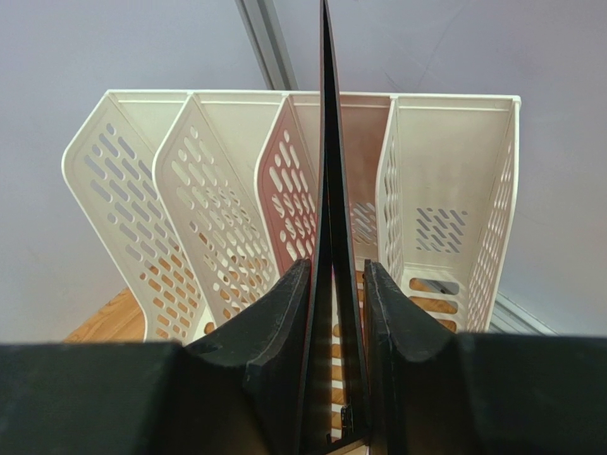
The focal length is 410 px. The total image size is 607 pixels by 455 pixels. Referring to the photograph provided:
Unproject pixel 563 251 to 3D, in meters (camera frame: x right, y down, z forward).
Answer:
(0.240, 0.022, 0.356)

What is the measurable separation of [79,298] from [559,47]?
0.575m

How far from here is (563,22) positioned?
231 mm

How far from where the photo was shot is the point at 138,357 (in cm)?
3.5

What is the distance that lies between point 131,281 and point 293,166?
0.645 feet

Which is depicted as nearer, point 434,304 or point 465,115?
point 465,115

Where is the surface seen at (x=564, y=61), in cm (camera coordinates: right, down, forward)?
(16.7, -10.6, 24.5)

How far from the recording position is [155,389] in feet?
0.114

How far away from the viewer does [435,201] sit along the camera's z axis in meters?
0.365

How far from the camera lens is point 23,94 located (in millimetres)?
381

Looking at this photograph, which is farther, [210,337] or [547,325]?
[547,325]

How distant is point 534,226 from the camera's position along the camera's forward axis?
1.189 ft

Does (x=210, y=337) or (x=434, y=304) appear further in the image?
(x=434, y=304)

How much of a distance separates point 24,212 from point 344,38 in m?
0.370

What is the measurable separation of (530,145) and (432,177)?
0.080 m

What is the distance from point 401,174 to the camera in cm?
34.3

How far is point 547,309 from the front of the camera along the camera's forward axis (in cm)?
42.7

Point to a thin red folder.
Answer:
(327, 142)
